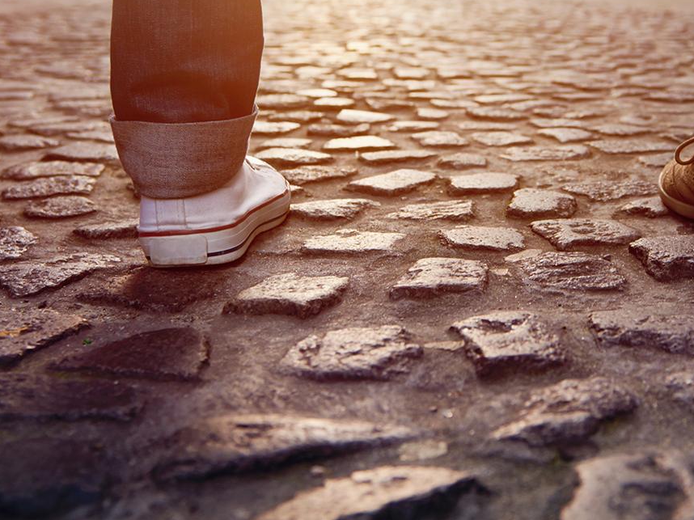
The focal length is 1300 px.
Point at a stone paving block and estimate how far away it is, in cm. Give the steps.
Location: (267, 441)
Opposite edges: (158, 462), (409, 429)
Size in pixels = √((409 - 158)² + (462 - 429)²) = 253 px
Real size ≈ 18.6 cm
Depth = focal length · real size / size in pixels = 1300 · 18.6 / 253 = 95.6 cm
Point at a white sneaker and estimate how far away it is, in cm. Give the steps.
Location: (214, 219)
Opposite edges: (145, 248), (289, 188)
Size in pixels = √((289 - 145)² + (248 - 188)²) = 156 px
Real size ≈ 16.9 cm
Depth = focal length · real size / size in pixels = 1300 · 16.9 / 156 = 140.8 cm
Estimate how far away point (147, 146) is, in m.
1.35
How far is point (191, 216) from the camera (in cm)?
139.0
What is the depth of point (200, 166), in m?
1.37
